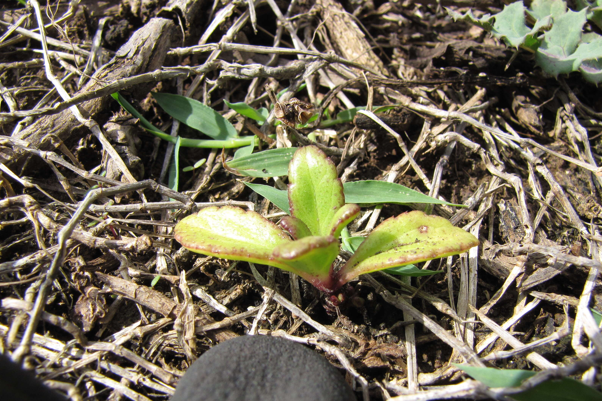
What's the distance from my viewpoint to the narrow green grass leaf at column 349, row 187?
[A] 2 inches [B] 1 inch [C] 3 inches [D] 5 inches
C
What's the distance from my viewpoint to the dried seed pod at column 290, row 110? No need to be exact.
3 inches
